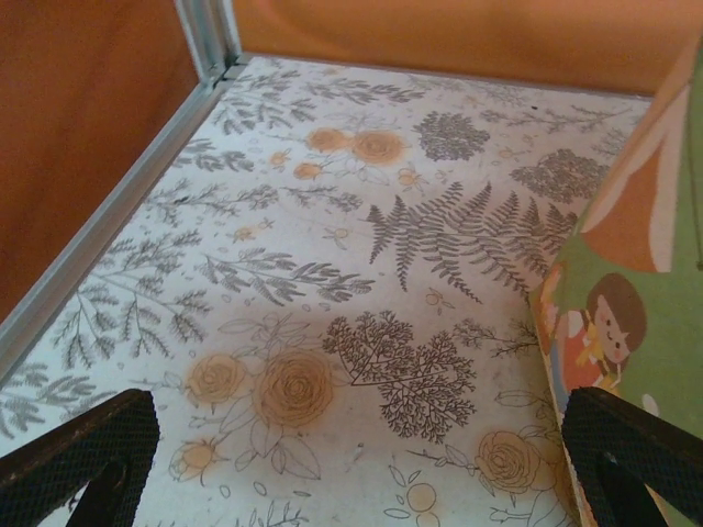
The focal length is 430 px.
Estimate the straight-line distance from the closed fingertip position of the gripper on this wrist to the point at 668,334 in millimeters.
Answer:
83

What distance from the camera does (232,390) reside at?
21.6 cm

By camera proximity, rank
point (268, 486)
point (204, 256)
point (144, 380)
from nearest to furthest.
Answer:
point (268, 486)
point (144, 380)
point (204, 256)

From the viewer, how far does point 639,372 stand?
0.12 m

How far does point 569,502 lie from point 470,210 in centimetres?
17.4

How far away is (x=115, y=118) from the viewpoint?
1.158 feet

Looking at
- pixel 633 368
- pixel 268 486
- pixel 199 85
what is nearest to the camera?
pixel 633 368

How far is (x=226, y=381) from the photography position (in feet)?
0.72

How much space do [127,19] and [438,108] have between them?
0.876ft

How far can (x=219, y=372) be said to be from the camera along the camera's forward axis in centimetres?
22.1

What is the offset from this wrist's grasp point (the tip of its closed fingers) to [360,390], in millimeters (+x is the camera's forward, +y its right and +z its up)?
(119, 3, -31)

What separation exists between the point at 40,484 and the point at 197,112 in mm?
387

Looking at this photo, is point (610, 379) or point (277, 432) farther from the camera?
point (277, 432)

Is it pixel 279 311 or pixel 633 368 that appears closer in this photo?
pixel 633 368

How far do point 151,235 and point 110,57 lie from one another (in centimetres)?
16.7

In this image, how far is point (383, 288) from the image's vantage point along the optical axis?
0.824ft

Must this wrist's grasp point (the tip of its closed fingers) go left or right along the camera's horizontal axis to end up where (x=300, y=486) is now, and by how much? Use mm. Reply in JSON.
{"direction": "left", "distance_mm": 25}

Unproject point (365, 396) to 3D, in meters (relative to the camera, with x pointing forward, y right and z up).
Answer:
(0.212, 0.006, -0.067)

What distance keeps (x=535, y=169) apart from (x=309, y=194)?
0.17 m

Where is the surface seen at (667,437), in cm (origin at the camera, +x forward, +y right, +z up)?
(6.8, 5.0, -2.8)

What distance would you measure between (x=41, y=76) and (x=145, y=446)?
0.30 meters

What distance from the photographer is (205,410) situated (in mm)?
210

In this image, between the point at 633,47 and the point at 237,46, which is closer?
the point at 633,47

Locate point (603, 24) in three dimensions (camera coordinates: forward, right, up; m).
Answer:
(0.365, 0.216, 0.205)

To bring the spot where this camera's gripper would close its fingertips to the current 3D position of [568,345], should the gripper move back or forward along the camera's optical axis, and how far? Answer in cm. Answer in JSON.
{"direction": "forward", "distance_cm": 6.8}

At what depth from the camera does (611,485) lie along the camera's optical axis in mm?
81

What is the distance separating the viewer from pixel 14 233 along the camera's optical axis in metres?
0.28
